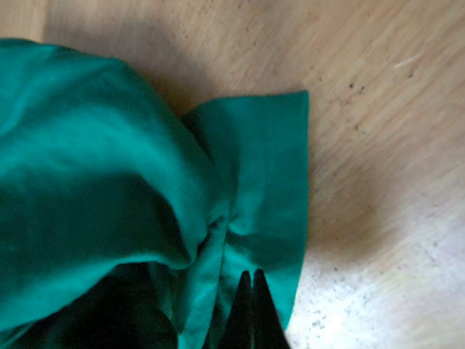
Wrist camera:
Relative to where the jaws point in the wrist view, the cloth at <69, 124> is 6.5 cm up.
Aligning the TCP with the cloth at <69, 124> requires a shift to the left.
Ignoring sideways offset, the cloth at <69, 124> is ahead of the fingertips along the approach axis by 1.4 cm.
